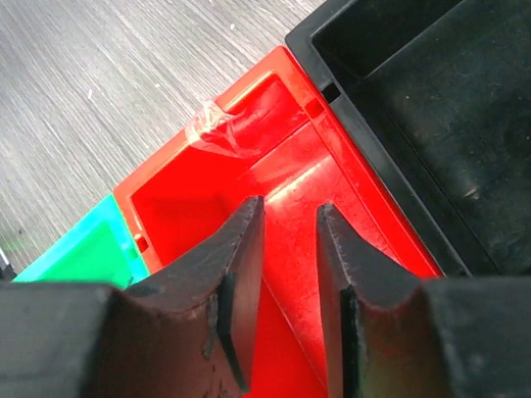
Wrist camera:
How far ahead of the fingertips is the empty black bin seen at x=523, y=112, measured along the gripper's pointing direction? (in cm) 7.7
How far does the hand need to go straight ahead to be even with the empty red bin seen at x=176, y=204? (in cm) 5.9
How big is the sideways gap from the hand to the empty black bin seen at x=523, y=112, and which way? (in cm) Count left as positive. -11.7
What left-right shift would put the TCP in line with the empty red bin seen at x=176, y=204? (in cm) Positive means left. 6.5
